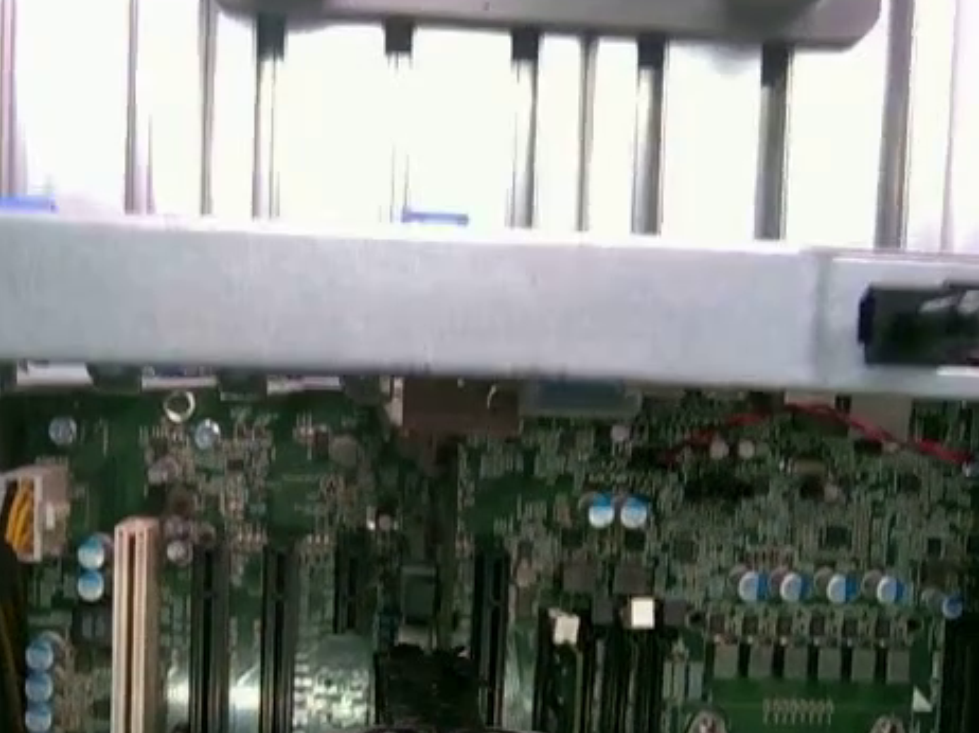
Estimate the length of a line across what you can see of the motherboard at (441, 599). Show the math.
Real size: about 27.7 cm
Edge pixels: (28, 579), (963, 626)
Apparent size = sqrt((963 - 28)^2 + (626 - 579)^2) = 936 px
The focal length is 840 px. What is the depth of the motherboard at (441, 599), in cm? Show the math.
Distance from the camera = focal length * real size / apparent size = 840 * 27.7 / 936 = 24.9 cm
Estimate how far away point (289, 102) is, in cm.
26.0
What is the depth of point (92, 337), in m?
0.09
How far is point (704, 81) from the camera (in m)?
0.26
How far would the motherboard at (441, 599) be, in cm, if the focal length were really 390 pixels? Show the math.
Distance from the camera = focal length * real size / apparent size = 390 * 27.7 / 936 = 11.5 cm
